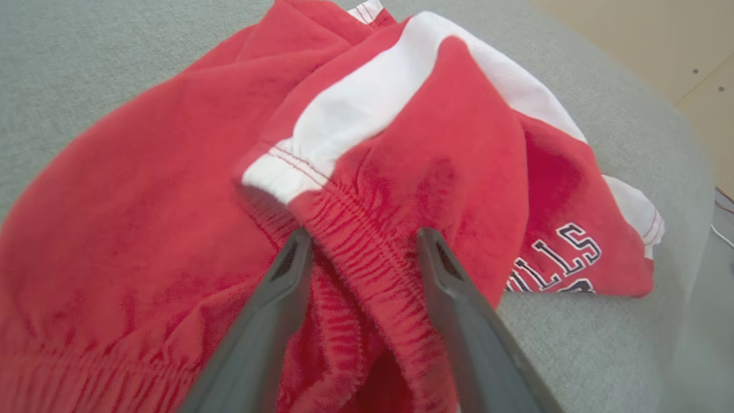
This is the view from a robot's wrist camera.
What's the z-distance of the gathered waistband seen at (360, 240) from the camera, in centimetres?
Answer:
10.2 centimetres, roughly.
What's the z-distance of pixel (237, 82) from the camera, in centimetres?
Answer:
13.8 centimetres, roughly.
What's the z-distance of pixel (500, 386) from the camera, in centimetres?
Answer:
6.0 centimetres, roughly.
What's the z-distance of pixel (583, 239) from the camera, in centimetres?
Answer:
16.3 centimetres, roughly.
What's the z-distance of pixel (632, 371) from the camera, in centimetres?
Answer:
17.4 centimetres, roughly.
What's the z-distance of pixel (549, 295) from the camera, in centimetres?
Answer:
17.7 centimetres, roughly.
